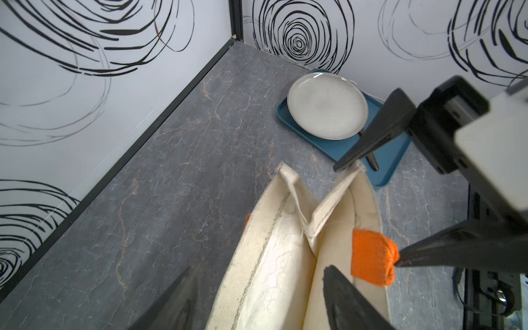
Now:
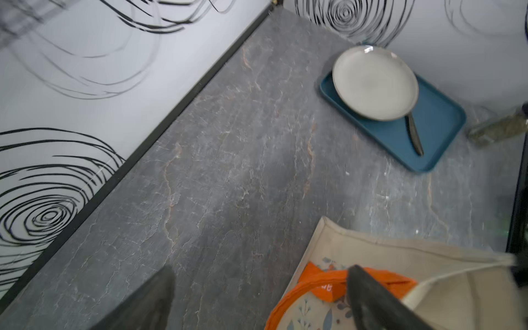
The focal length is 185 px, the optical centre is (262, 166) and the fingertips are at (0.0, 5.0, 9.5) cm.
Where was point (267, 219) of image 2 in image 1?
[226, 250]
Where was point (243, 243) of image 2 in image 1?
[202, 279]
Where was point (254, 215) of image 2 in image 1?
[213, 248]
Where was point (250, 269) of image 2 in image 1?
[209, 308]
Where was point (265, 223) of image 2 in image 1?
[224, 255]
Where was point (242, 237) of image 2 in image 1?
[200, 273]
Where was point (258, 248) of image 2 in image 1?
[218, 284]
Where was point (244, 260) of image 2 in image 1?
[202, 298]
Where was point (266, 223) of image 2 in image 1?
[225, 255]
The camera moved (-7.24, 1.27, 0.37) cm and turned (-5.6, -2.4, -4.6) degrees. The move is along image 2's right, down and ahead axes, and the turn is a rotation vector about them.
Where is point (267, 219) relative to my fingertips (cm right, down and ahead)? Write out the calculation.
In image 1: (226, 250)
Lens distortion: small
With the camera's turn undone = (226, 250) rotated by (5.6, 2.4, 4.6) degrees = (230, 226)
Parallax in x = 230 − 267 = -37 px
Pixels from centre = 230 − 262 = -32 px
Depth = (focal length × move right − pixels from centre × move ahead) / parallax = (185 × (-7.24) − (-32) × 0.37) / (-37) = (-1339.4 − (-11.84)) / (-37) = -1327.56 / (-37) = 35.9 cm
Right of the camera ≈ 1.0 cm
Down from the camera ≈ 9.5 cm
From the fingertips = (right, down, depth) − fingertips = (1.0, 9.5, 35.9) − (0.0, 5.0, 9.5) = (1.0, 4.5, 26.4) cm
Between the fingers? no
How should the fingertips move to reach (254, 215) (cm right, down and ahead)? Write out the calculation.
In image 1: (213, 248)
Lens distortion: small
With the camera's turn undone = (213, 248) rotated by (5.6, 2.4, 4.6) degrees = (217, 223)
Parallax in x = 217 − 254 = -37 px
Pixels from centre = 217 − 262 = -45 px
Depth = (focal length × move right − pixels from centre × move ahead) / parallax = (185 × (-7.24) − (-45) × 0.37) / (-37) = (-1339.4 − (-16.65)) / (-37) = -1322.75 / (-37) = 35.8 cm
Right of the camera ≈ -1.4 cm
Down from the camera ≈ 8.9 cm
From the fingertips = (right, down, depth) − fingertips = (-1.4, 8.9, 35.8) − (0.0, 5.0, 9.5) = (-1.4, 3.9, 26.3) cm
Between the fingers? no
